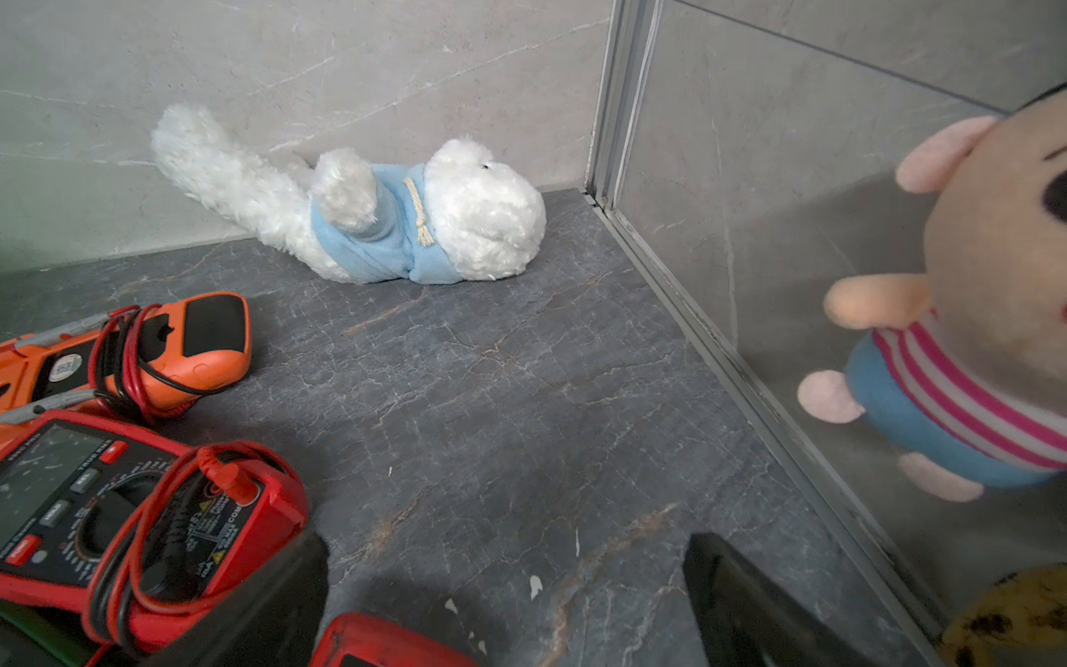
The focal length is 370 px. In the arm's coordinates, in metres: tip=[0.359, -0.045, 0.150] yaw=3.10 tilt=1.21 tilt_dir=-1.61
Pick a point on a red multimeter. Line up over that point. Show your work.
Red multimeter: at (70, 491)
Going straight down, the gripper lands at: (512, 630)
Error right in the picture ≈ -0.228 m
Error up in the picture ≈ 0.046 m
Picture right, in the arm's axes = (cos(yaw), sin(yaw)) = (cos(3.10), sin(3.10)) = (-0.999, 0.042)
Picture up, in the arm's axes = (-sin(yaw), cos(yaw)) = (-0.042, -0.999)
Move = error right × picture right + error up × picture up = -0.228 × (-0.999, 0.042) + 0.046 × (-0.042, -0.999) = (0.226, -0.056) m
New position = tip + move = (0.359, -0.045) + (0.226, -0.056) = (0.585, -0.101) m
Length of the move = √(0.226² + (-0.056)²) = 0.233 m
Already lined up (within 0.02 m)? 0.233 ≥ 0.02, so no
